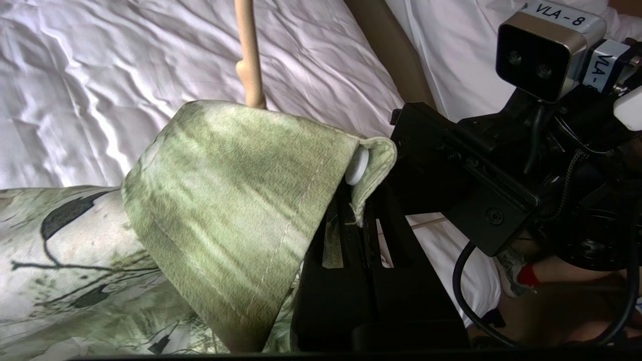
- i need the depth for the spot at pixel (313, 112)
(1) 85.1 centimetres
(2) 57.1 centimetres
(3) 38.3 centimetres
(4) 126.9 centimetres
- 2
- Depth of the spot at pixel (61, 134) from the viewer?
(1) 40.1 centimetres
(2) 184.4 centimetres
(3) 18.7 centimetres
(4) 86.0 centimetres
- 1
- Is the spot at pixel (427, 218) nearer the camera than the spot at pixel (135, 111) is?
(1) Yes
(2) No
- 2
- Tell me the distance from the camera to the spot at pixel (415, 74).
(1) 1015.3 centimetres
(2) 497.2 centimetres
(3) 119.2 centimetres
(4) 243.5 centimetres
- 3
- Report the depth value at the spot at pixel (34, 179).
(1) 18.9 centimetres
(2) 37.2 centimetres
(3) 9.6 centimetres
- 2
